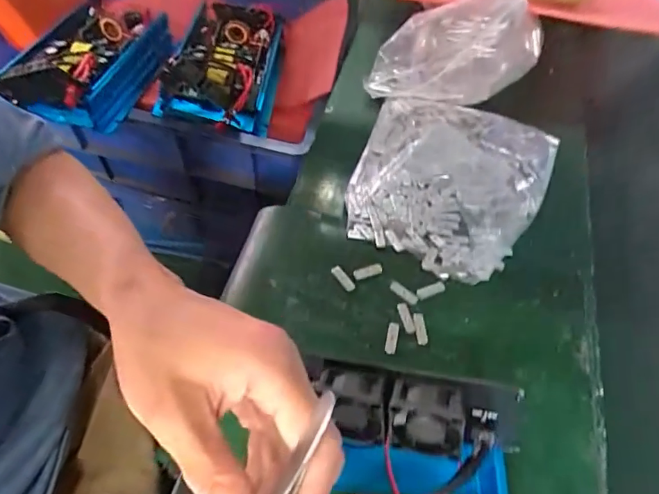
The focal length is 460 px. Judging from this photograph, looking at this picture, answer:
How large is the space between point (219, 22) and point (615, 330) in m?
0.72

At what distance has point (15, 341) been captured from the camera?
393 mm

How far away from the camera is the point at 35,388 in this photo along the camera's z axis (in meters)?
0.40

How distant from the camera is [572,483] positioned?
0.32m

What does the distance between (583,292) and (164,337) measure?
1.145 feet

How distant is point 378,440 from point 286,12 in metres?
0.86

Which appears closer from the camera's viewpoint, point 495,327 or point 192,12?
point 495,327

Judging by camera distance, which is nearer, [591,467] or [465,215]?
[591,467]

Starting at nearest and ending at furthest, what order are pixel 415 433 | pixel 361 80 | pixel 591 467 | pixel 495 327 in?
pixel 415 433, pixel 591 467, pixel 495 327, pixel 361 80

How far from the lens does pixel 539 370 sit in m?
0.36

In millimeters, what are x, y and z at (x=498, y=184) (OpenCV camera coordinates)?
(168, -62, 457)

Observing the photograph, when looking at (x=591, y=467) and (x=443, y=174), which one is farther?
(x=443, y=174)

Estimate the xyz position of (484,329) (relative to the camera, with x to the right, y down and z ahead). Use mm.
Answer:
(127, 67, 378)

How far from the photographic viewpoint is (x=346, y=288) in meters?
0.39

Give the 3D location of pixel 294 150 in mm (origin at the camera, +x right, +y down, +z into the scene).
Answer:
(-50, -137, 656)

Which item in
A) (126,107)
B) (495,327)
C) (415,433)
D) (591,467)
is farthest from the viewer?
(126,107)

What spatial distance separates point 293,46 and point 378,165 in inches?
24.39

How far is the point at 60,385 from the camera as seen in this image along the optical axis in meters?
0.41

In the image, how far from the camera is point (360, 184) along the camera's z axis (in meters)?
0.43

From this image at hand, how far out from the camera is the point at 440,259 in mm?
409

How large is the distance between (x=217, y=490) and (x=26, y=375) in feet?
1.00

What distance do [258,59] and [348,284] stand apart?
511 millimetres

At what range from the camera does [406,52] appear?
512mm
